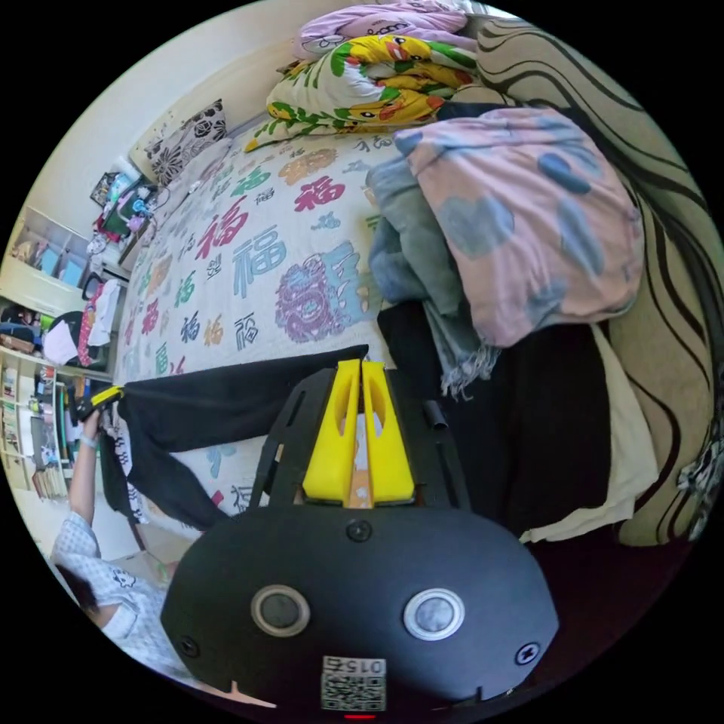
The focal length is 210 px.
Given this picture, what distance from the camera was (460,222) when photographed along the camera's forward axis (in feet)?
0.50

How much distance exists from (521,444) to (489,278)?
19.5cm

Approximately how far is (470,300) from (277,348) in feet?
0.94

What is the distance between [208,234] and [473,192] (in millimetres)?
698

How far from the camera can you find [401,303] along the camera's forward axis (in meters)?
0.27

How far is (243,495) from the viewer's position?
309 mm

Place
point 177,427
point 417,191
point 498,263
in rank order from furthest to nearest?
point 177,427, point 417,191, point 498,263

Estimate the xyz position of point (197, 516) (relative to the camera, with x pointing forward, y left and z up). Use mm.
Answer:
(308, 354, -328)

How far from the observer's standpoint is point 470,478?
225 mm

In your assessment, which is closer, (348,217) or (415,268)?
(415,268)

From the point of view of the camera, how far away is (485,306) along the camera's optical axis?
0.18 meters

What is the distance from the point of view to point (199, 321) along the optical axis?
1.304 feet

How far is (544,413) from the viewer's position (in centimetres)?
19.0

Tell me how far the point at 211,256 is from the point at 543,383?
2.370 ft

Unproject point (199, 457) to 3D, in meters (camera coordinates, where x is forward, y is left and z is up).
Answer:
(0.346, 0.339, -0.194)

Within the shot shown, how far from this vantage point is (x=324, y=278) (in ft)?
1.09

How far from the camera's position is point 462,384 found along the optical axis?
0.24 metres

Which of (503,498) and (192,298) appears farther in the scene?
(192,298)

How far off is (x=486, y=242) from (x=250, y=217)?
55.8 cm

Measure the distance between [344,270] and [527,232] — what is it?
0.880 ft

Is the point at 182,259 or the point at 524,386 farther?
the point at 182,259

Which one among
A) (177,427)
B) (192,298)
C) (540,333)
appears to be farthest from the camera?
(192,298)

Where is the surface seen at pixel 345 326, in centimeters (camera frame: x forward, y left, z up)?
(31.0, 2.1, 5.7)
